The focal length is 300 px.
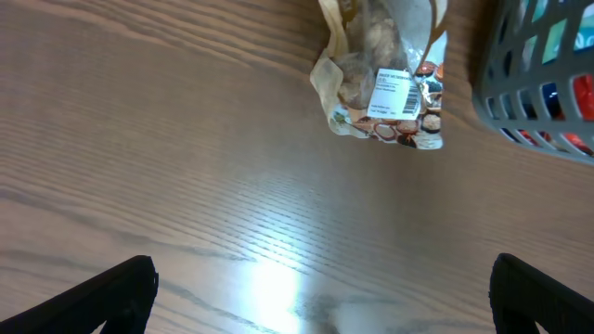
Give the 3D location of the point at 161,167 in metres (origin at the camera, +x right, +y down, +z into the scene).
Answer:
(-0.137, 0.001, 0.298)

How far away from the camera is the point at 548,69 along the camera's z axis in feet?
0.526

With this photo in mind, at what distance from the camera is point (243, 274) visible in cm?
30.5

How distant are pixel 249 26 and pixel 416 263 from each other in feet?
0.915

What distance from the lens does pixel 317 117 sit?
285mm

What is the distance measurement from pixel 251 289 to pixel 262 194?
3.94 inches

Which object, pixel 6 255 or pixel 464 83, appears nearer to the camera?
pixel 464 83

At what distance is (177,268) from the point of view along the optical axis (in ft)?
1.011

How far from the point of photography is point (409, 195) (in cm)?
28.9

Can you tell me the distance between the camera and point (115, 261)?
311 millimetres

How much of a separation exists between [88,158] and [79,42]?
113mm

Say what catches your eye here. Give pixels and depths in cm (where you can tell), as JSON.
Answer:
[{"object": "crumpled clear packet", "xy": [377, 56]}, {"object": "bench", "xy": [139, 139], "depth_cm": 29.6}, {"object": "white sticker", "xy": [395, 93], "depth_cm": 25.2}]

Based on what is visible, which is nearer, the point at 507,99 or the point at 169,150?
the point at 507,99

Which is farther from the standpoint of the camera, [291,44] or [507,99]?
[291,44]

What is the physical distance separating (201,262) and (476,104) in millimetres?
303

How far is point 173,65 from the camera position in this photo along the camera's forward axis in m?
0.287

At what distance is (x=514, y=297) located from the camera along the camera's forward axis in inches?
3.04

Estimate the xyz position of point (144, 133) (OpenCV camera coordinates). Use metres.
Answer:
(-0.153, -0.033, 0.295)
